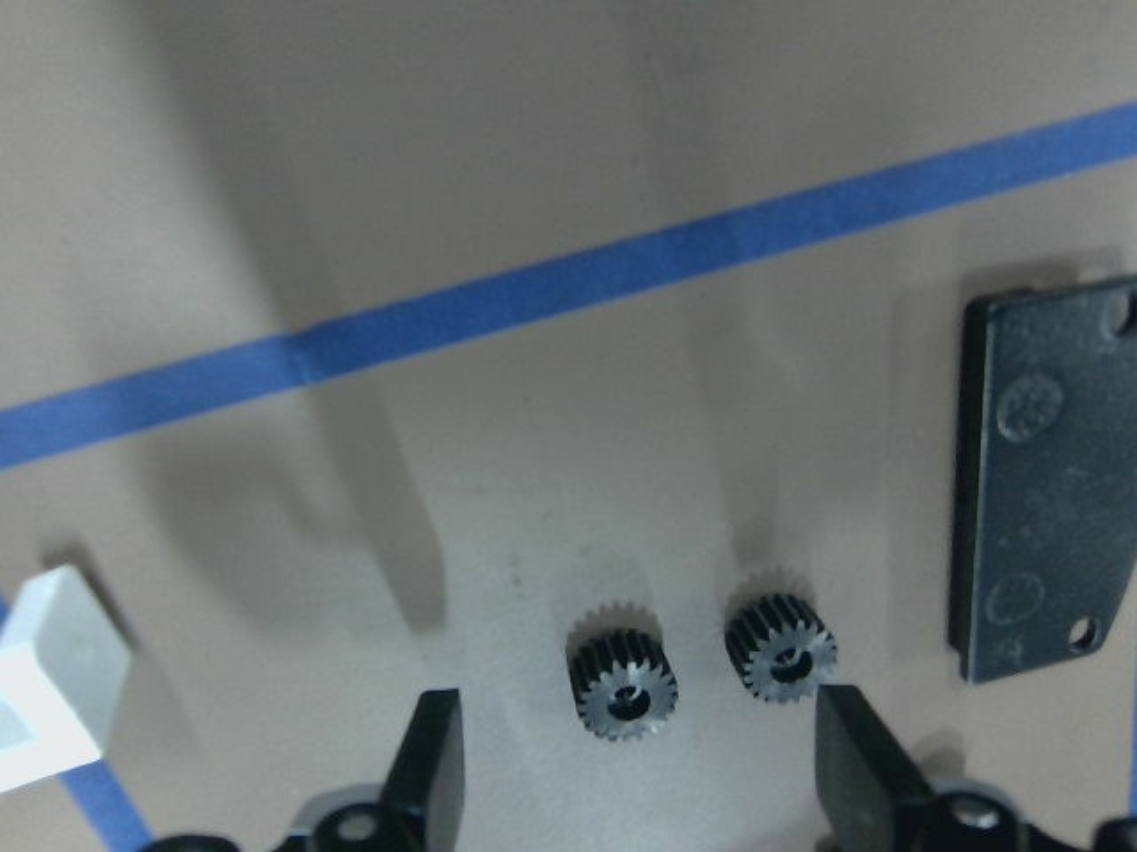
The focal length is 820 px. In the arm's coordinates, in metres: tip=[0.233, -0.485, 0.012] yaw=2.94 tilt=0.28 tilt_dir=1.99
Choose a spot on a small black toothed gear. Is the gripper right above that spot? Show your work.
Small black toothed gear: pixel (779, 646)
Where the gripper would land: (623, 685)
Gap right in the picture ≈ 0.033 m
Gap up in the picture ≈ 0.006 m
Picture right, in the arm's axes = (cos(yaw), sin(yaw)) = (cos(2.94), sin(2.94)) = (-0.980, 0.200)
Picture up, in the arm's axes = (-sin(yaw), cos(yaw)) = (-0.200, -0.980)
Move = gap right · picture right + gap up · picture up = 0.033 · (-0.980, 0.200) + 0.006 · (-0.200, -0.980) = (-0.034, 0.001) m
Goal = tip + move = (0.233, -0.485) + (-0.034, 0.001) = (0.199, -0.484) m
Distance to move = √((-0.034)² + 0.001²) = 0.034 m
Lined up (within 0.02 m)? 0.034 ≥ 0.02, so no
